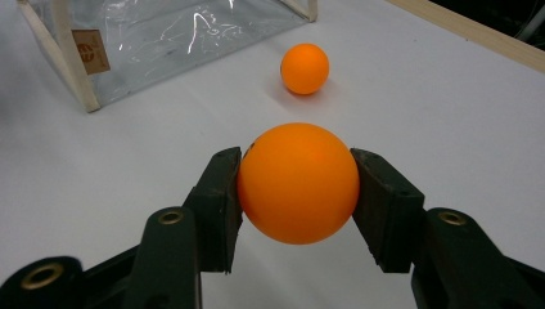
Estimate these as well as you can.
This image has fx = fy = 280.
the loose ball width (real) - 1.5 inches.
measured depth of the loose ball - 8.5 inches.
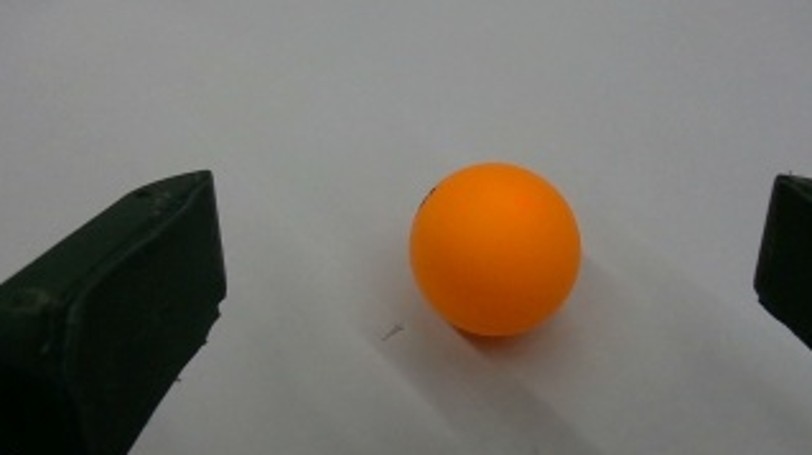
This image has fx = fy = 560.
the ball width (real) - 1.5 inches.
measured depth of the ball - 4.5 inches.
